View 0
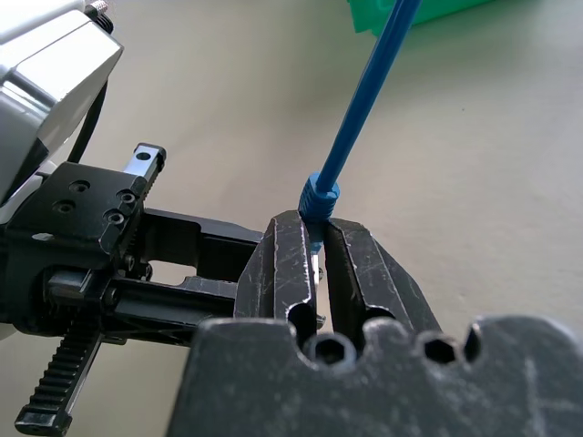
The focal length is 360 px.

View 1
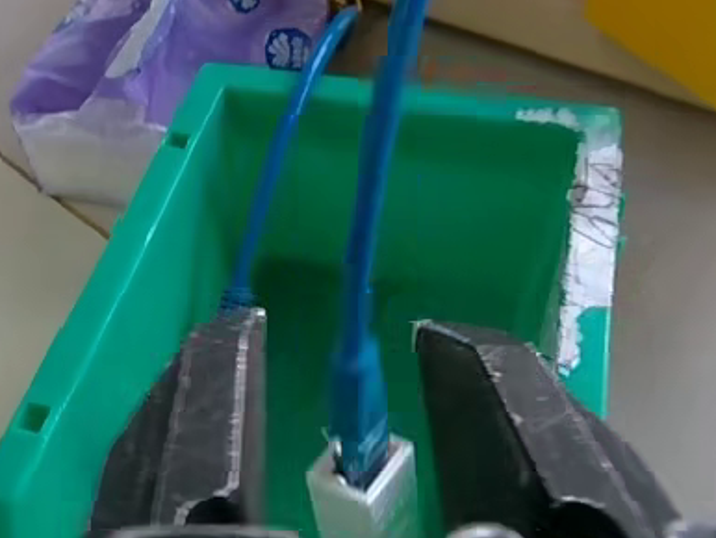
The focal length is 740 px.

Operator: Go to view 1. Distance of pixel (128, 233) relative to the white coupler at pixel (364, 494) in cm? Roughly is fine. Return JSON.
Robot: {"answer_cm": 9}
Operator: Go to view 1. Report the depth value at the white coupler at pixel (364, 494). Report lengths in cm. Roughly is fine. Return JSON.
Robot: {"answer_cm": 13}
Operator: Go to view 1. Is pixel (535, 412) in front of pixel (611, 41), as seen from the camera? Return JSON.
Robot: {"answer": true}
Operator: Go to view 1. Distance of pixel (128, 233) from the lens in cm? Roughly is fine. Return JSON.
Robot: {"answer_cm": 18}
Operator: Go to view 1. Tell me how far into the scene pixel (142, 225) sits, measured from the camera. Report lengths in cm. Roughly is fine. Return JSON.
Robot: {"answer_cm": 18}
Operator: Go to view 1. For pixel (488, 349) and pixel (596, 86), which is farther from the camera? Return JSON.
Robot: {"answer": "pixel (596, 86)"}
